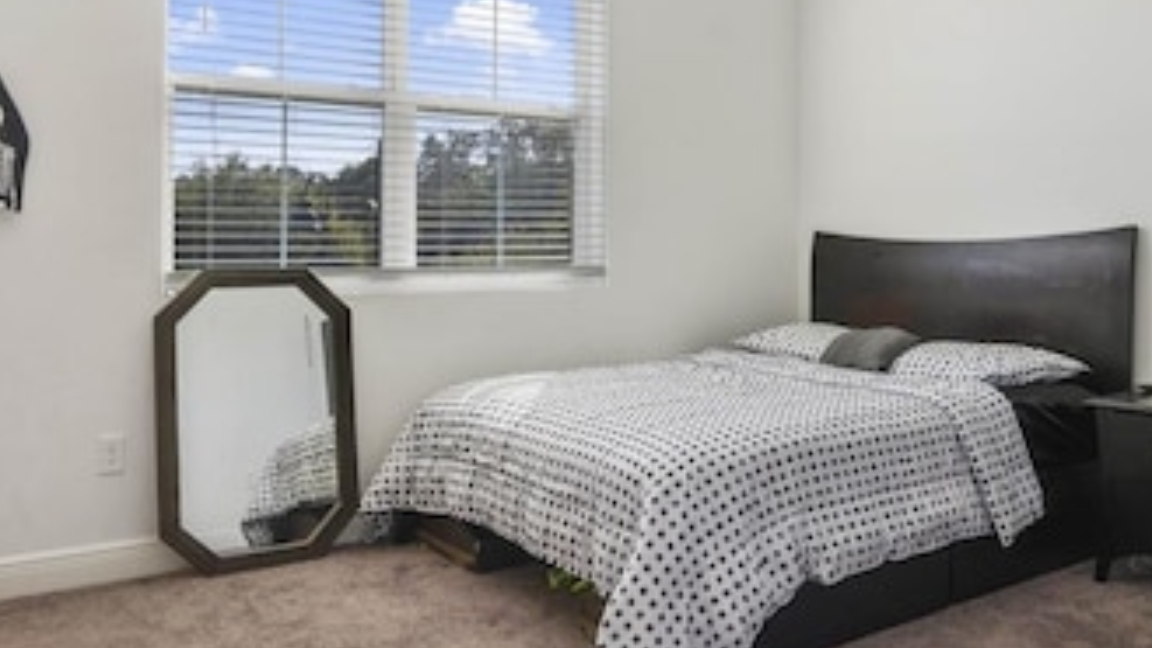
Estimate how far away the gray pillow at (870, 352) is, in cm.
394.1
